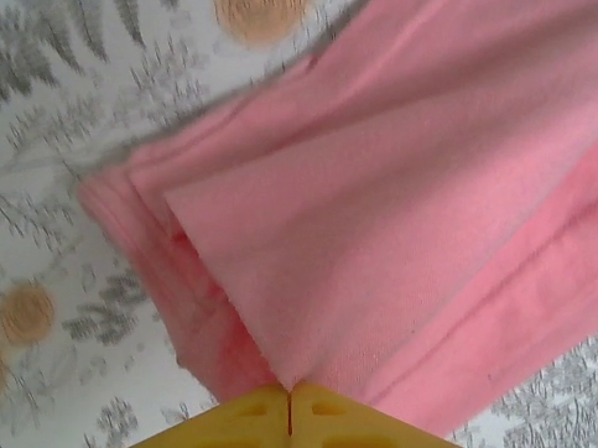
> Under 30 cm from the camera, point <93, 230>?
yes
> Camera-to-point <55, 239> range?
Roughly 21.4 cm.
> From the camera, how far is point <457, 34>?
Point <457, 34> sits about 19.6 cm away.
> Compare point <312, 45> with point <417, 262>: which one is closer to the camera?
point <417, 262>
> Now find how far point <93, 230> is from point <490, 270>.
Roughly 16.8 cm in a straight line.
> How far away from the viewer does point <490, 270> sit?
Depth: 18.5 cm.
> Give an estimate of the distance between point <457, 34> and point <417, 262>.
Straight line: 10.9 cm.
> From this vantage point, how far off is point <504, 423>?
19.4 cm or so.
